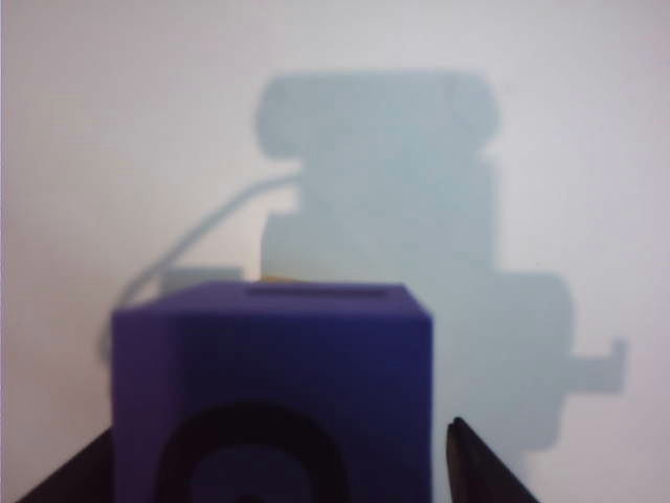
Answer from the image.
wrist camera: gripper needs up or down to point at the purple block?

up

